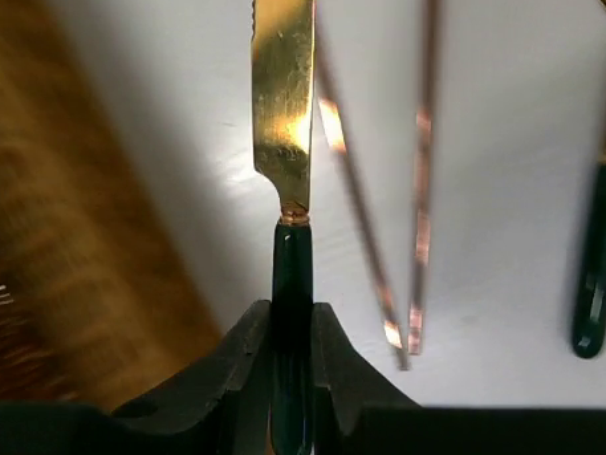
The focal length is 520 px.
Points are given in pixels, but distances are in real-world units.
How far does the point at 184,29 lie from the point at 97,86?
5.0cm

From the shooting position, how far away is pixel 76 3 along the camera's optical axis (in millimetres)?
235

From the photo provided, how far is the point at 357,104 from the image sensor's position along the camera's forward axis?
220mm

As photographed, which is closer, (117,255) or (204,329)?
(117,255)

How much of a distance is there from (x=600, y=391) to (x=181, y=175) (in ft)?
0.706

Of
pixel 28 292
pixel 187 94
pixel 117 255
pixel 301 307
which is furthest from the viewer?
pixel 28 292

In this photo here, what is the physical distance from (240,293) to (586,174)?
0.161 meters

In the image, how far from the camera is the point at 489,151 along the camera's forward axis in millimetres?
213

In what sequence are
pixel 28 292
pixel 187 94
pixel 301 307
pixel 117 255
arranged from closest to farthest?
pixel 301 307
pixel 117 255
pixel 187 94
pixel 28 292

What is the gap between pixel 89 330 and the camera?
267 mm

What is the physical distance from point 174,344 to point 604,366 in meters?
0.187

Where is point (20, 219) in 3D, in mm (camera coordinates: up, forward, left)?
(4, 259, 140)

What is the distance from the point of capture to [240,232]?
0.246 m

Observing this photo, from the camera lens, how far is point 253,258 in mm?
247

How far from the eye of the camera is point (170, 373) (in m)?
0.202

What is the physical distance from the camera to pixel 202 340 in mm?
235

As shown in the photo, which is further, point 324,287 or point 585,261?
point 324,287

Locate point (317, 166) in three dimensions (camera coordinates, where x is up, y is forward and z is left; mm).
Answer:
(27, 230, -6)

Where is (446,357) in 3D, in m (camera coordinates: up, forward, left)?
(-0.061, 0.240, -0.067)

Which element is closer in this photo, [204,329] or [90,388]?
[204,329]

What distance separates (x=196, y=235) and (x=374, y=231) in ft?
0.278

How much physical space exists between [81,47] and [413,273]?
182 mm

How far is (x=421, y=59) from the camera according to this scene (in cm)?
21.0
